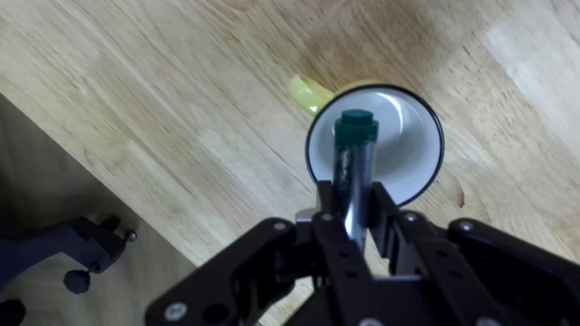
Input: If you measured from the camera, would the surface at (406,25) or the surface at (29,86) be closer?
Output: The surface at (406,25)
Input: What distance separates the surface at (88,169) from the camera?
Output: About 37.7 cm
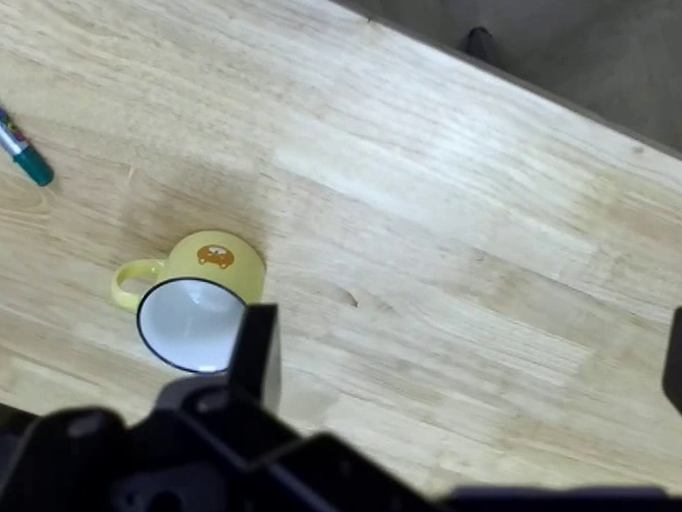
Input: If you measured from the camera, would the surface at (61,78) or the surface at (520,372) be closer?
Output: The surface at (61,78)
Input: What distance separates the surface at (39,150) from the camera?
Output: About 59.0 cm
